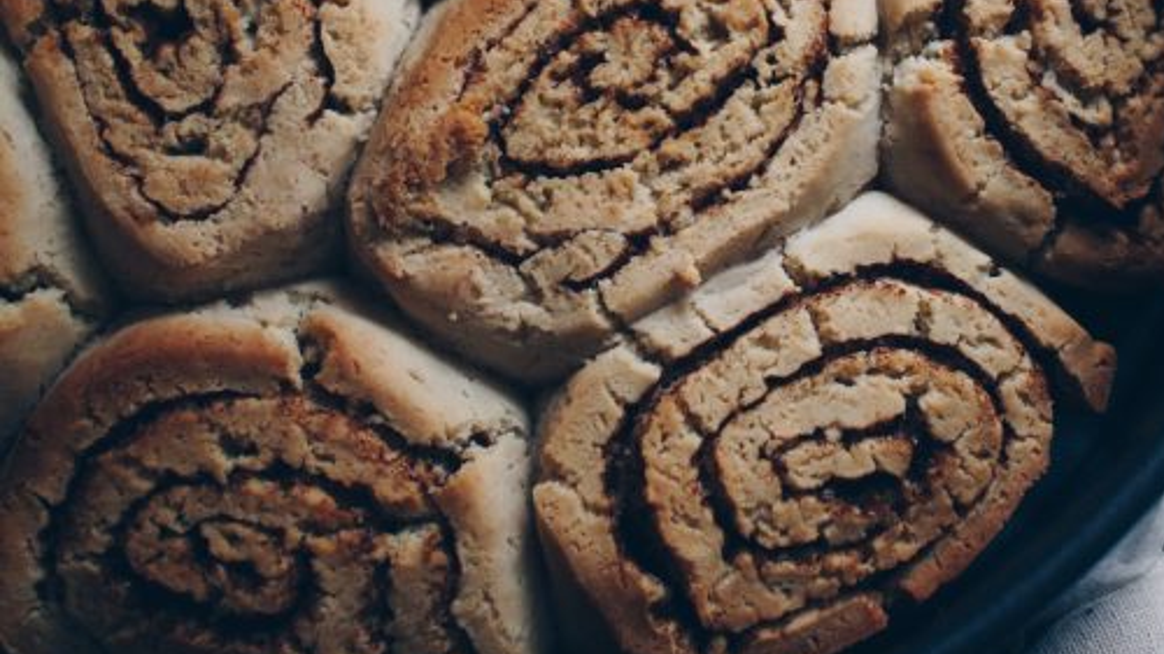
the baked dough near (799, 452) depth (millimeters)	431
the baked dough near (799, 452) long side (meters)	0.080
